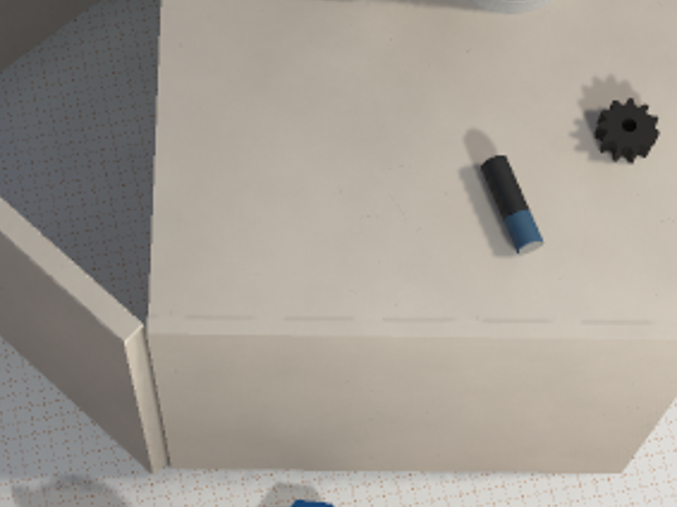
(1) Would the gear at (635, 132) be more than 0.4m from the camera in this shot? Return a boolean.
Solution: true
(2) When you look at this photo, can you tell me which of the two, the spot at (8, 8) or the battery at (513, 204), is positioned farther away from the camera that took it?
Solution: the spot at (8, 8)
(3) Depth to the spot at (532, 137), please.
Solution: 0.875m
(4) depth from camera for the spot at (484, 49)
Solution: 0.894m
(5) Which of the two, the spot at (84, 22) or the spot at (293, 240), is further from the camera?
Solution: the spot at (84, 22)
